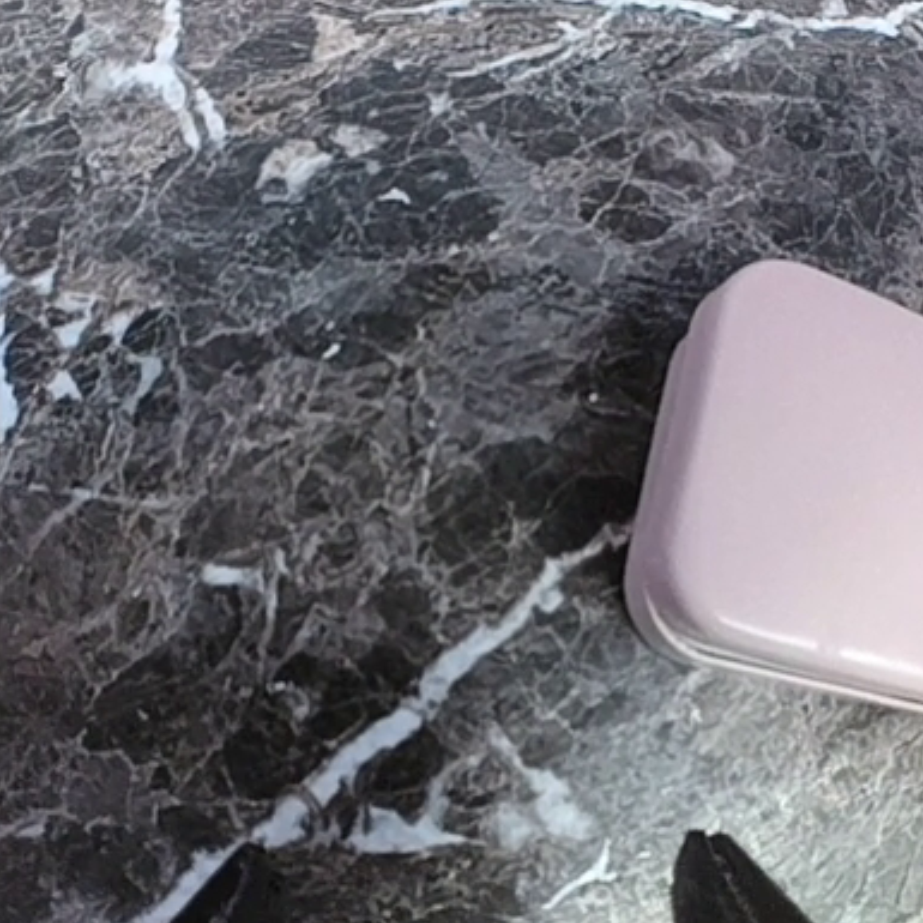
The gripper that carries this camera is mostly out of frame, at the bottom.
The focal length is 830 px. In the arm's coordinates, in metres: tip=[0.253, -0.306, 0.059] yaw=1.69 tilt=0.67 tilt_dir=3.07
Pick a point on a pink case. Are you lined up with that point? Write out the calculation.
Pink case: at (888, 514)
Where the gripper would land if lowered straight down: (446, 808)
Offset right in the picture: about 0.071 m
Offset up in the picture: about 0.049 m
Picture right, in the arm's axes = (cos(yaw), sin(yaw)) = (cos(1.69), sin(1.69)) = (-0.119, 0.993)
Picture up, in the arm's axes = (-sin(yaw), cos(yaw)) = (-0.993, -0.119)
Move = offset right * picture right + offset up * picture up = 0.071 * (-0.119, 0.993) + 0.049 * (-0.993, -0.119) = (-0.057, 0.065) m
Target = tip + move = (0.253, -0.306) + (-0.057, 0.065) = (0.196, -0.241) m
Distance to move = sqrt((-0.057)^2 + 0.065^2) = 0.086 m
Lined up (within 0.02 m)? 0.086 >= 0.02, so no
